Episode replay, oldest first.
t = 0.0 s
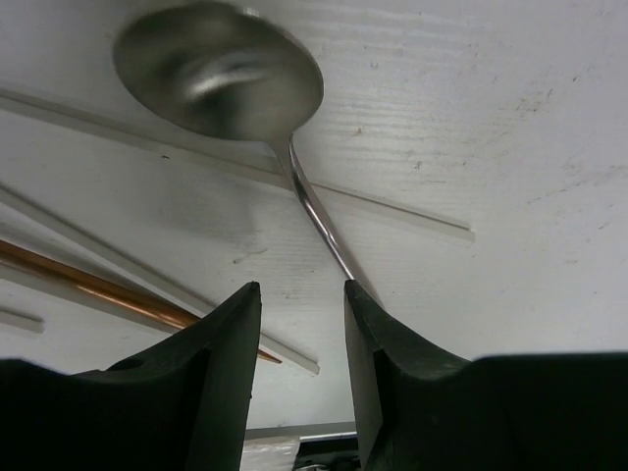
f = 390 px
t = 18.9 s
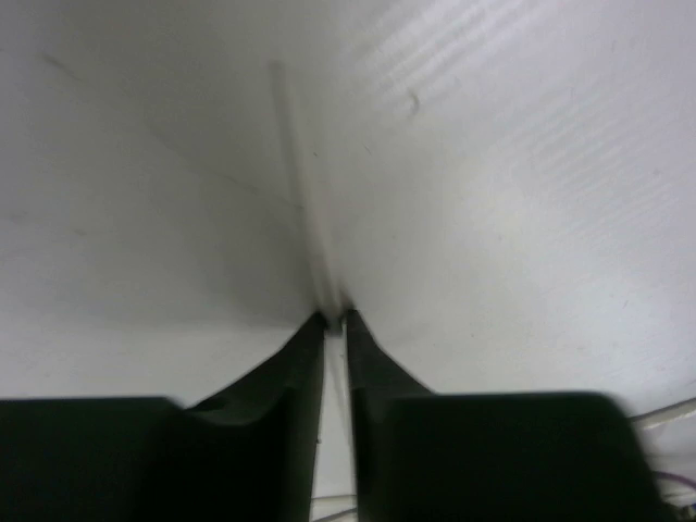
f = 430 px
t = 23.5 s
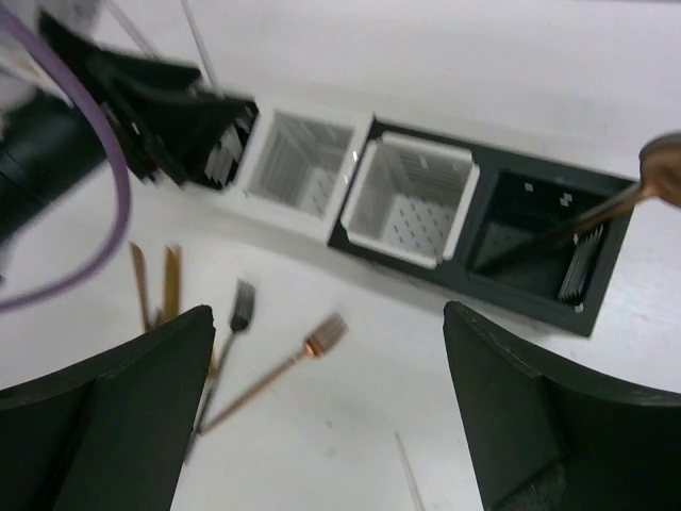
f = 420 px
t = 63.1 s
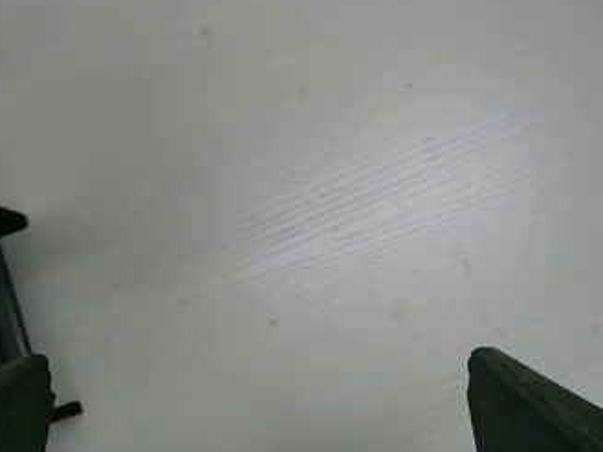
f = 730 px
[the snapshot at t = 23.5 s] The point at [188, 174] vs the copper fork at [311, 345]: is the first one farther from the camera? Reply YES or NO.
NO
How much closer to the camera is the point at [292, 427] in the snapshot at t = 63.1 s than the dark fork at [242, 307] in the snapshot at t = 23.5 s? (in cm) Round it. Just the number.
12
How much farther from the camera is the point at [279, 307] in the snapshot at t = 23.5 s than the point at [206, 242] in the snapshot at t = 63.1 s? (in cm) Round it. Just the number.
10
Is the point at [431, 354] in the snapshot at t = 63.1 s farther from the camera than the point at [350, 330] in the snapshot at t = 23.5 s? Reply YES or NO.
NO
